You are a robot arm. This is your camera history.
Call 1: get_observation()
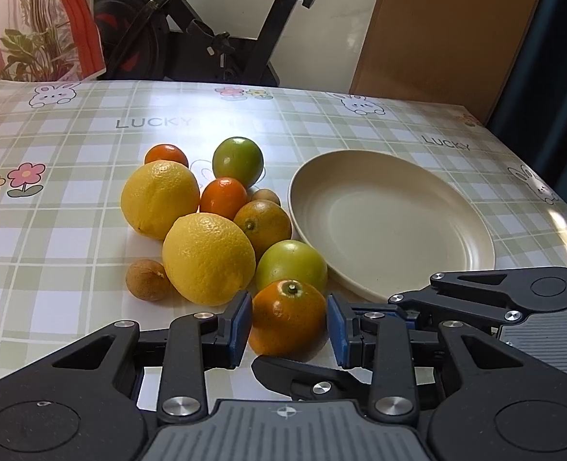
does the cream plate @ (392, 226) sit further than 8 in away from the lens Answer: Yes.
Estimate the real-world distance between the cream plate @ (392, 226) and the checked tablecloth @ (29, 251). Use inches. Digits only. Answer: 12.1
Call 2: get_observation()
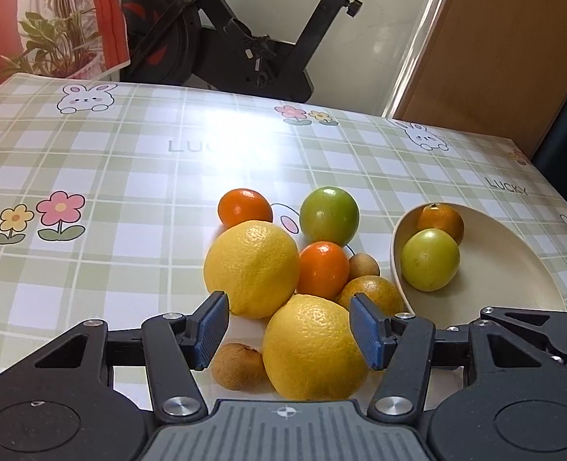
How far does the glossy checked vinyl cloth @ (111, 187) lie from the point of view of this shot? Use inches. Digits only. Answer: 10.7
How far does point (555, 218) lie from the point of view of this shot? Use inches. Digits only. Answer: 16.8
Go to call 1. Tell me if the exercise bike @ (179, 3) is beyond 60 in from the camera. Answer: No.
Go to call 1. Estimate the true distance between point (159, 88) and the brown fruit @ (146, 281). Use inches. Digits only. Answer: 13.5
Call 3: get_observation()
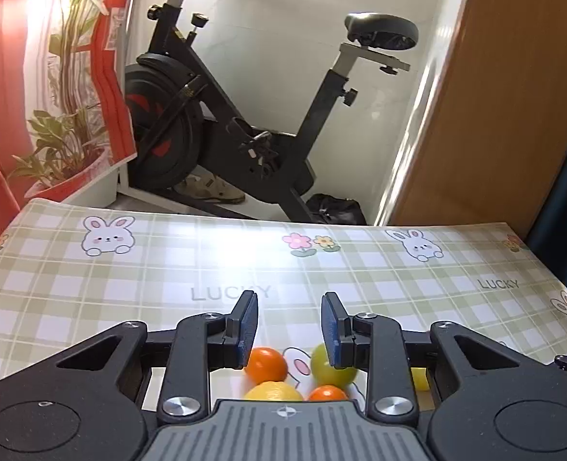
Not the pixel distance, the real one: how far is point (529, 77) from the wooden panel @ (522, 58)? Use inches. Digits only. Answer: 1.6
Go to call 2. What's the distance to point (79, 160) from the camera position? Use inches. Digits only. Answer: 11.2
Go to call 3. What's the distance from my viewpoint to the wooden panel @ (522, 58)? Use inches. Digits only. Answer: 19.6
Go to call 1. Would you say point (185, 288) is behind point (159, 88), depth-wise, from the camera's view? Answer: No.
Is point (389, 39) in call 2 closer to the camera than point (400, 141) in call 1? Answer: No.
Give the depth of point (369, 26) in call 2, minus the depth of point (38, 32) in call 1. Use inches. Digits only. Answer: 14.9
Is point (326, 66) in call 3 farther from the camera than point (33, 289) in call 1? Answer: Yes.
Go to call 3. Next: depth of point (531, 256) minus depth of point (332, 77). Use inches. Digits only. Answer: -14.1
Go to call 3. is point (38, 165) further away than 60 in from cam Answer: No.
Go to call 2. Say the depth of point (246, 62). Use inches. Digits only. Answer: 39.3
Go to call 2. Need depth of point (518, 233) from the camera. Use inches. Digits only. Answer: 14.6
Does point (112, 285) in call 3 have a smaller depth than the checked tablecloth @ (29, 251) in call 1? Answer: No.
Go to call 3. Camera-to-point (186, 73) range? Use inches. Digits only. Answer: 40.4
